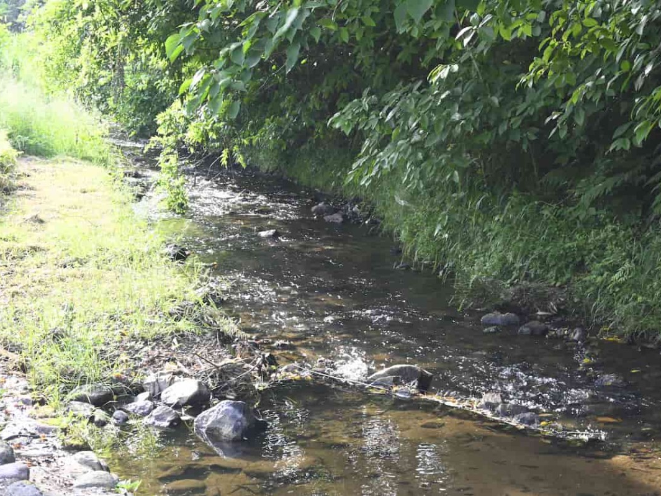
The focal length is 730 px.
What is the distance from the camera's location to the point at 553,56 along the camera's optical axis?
501 centimetres

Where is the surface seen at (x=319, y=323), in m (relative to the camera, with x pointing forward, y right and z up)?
(6.44, -0.10, -0.67)

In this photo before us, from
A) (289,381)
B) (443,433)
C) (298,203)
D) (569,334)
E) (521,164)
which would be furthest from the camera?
(298,203)

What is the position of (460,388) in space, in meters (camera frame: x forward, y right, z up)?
(5.07, 0.90, -0.97)

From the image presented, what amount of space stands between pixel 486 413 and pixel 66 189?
7.41 metres

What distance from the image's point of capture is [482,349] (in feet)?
19.2

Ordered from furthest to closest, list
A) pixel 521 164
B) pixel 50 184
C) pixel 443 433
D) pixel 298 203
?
1. pixel 298 203
2. pixel 50 184
3. pixel 521 164
4. pixel 443 433

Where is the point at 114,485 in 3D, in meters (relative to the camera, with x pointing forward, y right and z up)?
(3.26, -0.98, -1.07)

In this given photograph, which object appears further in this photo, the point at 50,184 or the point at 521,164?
the point at 50,184

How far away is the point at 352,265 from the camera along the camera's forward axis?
28.3ft

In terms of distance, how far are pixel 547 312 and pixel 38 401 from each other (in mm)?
4335

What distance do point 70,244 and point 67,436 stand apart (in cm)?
384

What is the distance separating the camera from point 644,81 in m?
5.33

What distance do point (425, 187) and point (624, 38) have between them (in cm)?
378

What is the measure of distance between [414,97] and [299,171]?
324 inches

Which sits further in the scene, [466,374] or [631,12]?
[466,374]

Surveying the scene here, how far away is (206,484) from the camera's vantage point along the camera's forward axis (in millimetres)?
3630

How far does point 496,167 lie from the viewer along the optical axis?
781 cm

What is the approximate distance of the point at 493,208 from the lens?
7.75 metres

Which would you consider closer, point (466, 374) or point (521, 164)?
point (466, 374)

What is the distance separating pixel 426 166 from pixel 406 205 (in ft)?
9.71

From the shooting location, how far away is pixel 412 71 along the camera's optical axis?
29.1 feet

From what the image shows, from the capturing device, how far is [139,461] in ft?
12.5
